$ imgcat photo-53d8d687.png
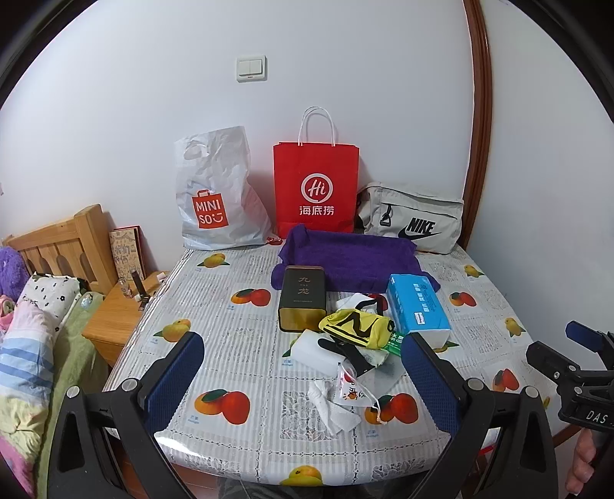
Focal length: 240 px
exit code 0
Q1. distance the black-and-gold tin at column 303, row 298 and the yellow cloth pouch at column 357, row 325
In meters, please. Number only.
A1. 0.102

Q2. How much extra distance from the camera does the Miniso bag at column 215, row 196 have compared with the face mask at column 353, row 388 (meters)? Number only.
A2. 0.218

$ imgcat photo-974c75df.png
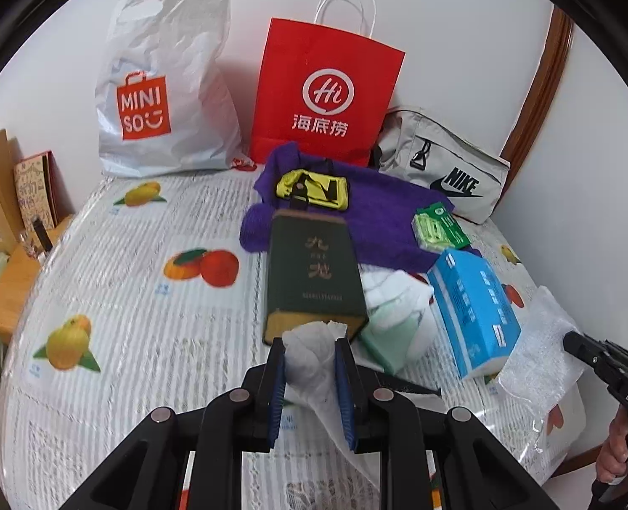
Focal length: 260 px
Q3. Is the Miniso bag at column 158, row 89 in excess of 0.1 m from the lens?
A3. Yes.

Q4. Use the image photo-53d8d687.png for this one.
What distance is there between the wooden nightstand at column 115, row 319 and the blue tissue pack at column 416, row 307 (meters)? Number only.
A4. 0.881

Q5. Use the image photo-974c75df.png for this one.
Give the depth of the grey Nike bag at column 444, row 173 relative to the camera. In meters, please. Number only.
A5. 0.457

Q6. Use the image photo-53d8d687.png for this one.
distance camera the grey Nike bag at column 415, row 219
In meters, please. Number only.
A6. 0.621

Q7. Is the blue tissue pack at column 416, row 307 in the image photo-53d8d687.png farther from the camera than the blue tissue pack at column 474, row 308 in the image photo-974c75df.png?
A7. Yes.

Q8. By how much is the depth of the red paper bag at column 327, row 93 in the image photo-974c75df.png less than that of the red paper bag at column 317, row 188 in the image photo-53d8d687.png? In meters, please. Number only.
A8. 0.243

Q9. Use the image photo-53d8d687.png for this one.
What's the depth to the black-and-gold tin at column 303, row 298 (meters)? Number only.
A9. 0.395

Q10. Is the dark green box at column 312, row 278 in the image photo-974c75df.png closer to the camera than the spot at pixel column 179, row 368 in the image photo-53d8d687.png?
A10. No.

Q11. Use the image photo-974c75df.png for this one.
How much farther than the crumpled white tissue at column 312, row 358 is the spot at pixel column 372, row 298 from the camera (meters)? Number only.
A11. 0.138

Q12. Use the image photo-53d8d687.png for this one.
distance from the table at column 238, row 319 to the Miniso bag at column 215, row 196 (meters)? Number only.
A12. 0.295

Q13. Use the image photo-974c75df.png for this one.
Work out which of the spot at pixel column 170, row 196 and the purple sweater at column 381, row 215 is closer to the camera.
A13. spot at pixel column 170, row 196

